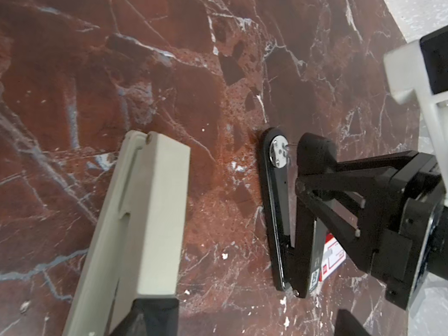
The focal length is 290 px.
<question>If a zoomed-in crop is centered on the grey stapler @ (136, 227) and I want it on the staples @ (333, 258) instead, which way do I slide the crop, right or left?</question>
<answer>Right</answer>
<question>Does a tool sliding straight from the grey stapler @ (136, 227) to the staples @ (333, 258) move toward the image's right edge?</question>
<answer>Yes</answer>
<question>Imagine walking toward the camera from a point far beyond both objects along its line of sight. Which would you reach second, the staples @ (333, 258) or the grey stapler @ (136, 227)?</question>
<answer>The grey stapler</answer>
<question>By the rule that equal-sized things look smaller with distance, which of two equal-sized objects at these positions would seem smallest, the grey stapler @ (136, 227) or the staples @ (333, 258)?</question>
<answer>The staples</answer>
